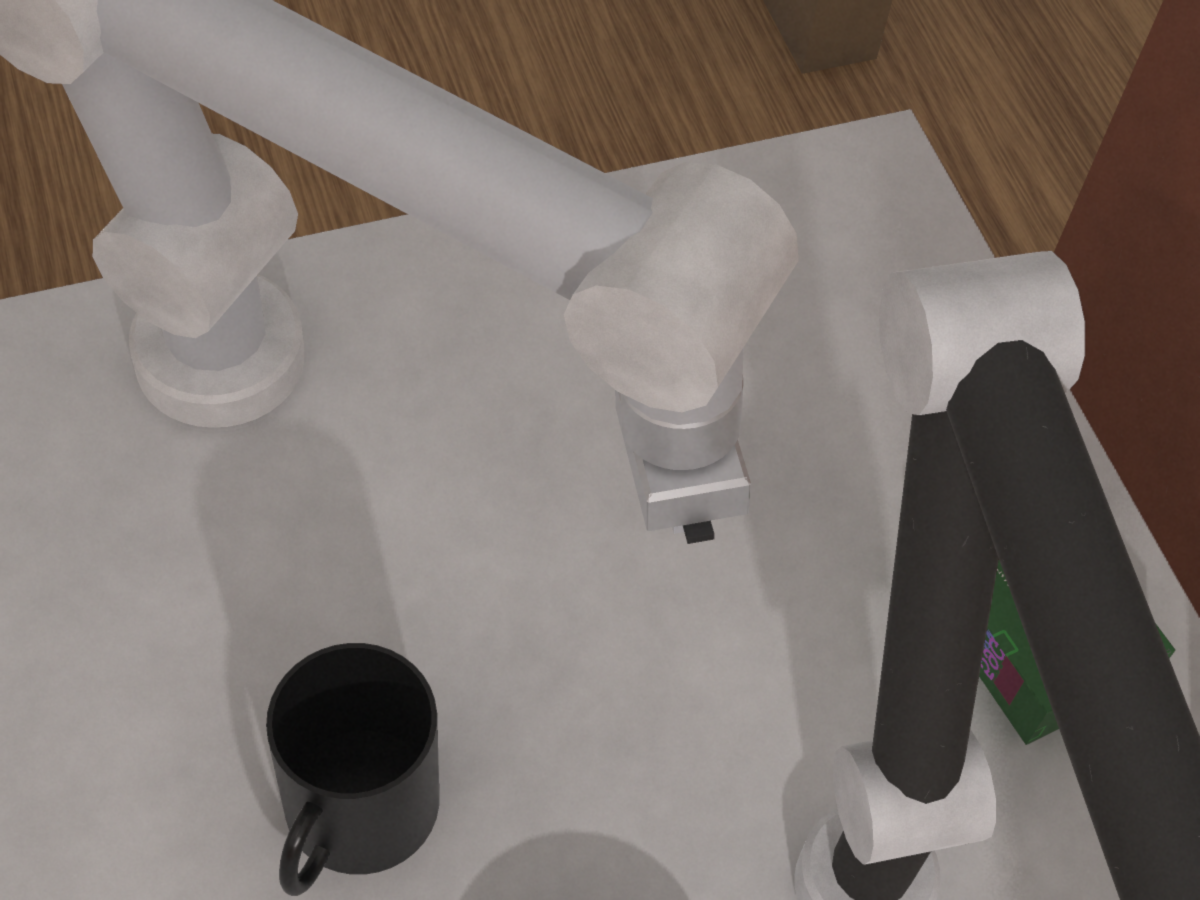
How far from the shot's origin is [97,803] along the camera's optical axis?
1024mm

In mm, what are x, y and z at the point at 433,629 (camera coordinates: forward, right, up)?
(1099, -102, -110)

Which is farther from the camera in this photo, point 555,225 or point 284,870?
point 284,870

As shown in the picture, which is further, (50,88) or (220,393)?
(50,88)

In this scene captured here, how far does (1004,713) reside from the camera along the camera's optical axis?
1091 millimetres

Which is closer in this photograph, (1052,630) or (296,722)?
(1052,630)

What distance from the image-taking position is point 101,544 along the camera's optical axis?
1116 millimetres

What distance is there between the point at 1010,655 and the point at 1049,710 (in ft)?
0.130

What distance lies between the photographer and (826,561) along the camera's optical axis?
3.751ft

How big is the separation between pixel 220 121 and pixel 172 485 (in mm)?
1335

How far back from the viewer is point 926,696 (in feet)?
2.735

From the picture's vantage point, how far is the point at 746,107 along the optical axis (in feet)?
8.039

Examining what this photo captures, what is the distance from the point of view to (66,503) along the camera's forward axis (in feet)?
3.709

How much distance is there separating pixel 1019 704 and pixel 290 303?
1.750 feet

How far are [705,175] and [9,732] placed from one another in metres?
0.524

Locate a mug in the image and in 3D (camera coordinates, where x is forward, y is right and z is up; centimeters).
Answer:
(353, 747), at (104.9, -14.5, -17.5)

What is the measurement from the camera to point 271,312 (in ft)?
3.868

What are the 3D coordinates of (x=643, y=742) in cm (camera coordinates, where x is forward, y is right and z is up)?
(106.7, 2.6, -17.5)
